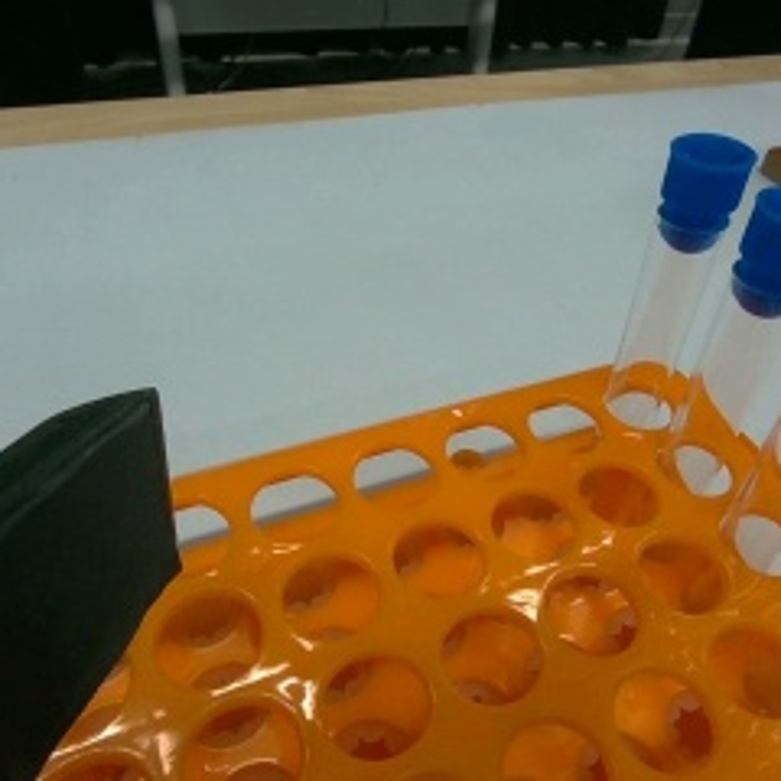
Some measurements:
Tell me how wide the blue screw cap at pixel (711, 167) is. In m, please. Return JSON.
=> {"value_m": 0.014}
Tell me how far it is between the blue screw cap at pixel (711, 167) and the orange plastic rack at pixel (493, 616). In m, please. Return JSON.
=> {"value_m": 0.095}
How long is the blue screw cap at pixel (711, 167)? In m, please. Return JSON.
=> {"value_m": 0.023}
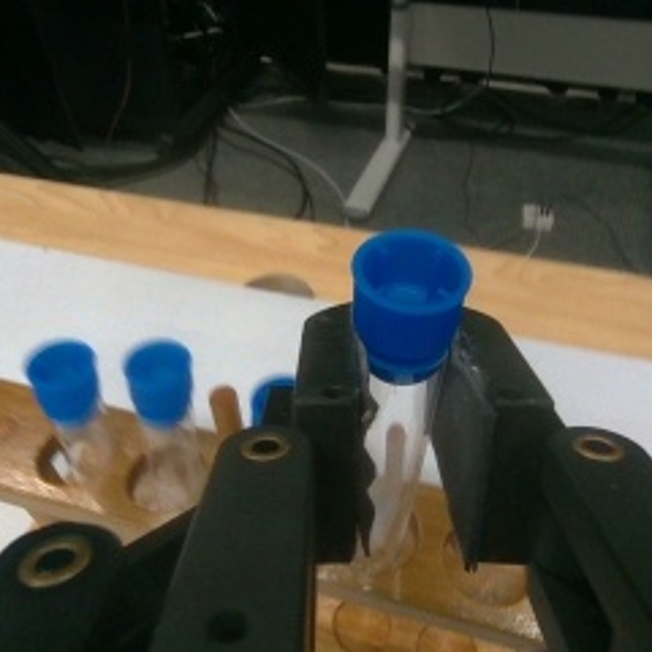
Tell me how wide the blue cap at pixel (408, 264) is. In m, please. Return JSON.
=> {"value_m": 0.013}
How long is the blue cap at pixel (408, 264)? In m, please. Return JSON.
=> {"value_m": 0.020}
